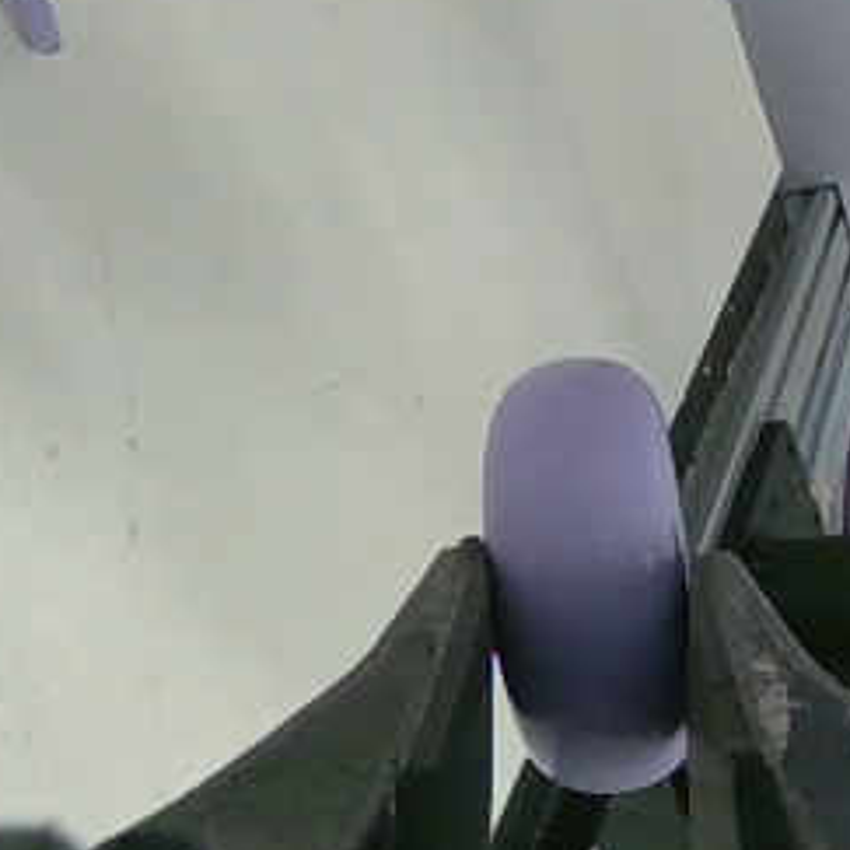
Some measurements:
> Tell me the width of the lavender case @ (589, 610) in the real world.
1.9 centimeters
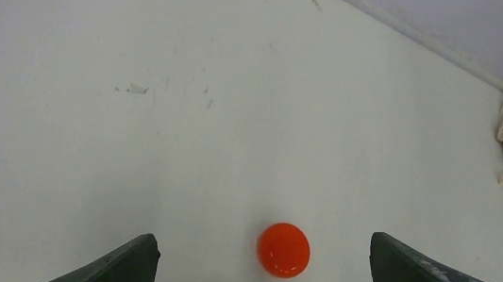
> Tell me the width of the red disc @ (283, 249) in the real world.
4.9 centimeters
